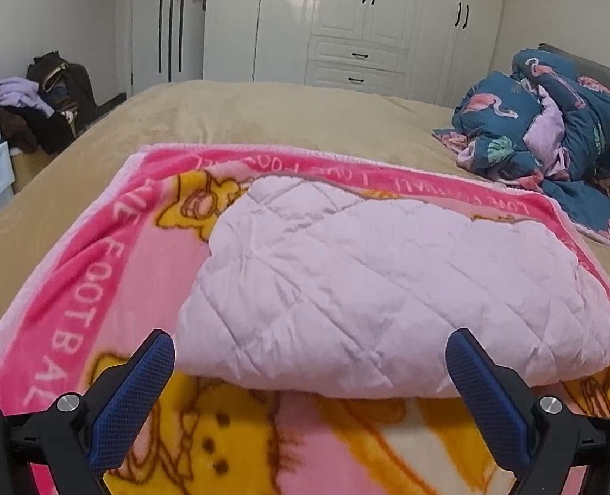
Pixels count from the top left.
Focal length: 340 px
Which lies at the greater depth: pixel (58,83) or pixel (232,106)?
Answer: pixel (58,83)
What is the depth value of pixel (404,109)?
Answer: ~141 cm
Is pixel (548,190) nearer the camera than pixel (490,69), or is it the reverse?
Answer: pixel (548,190)
Depth reading at pixel (137,80)?
Answer: ~269 cm
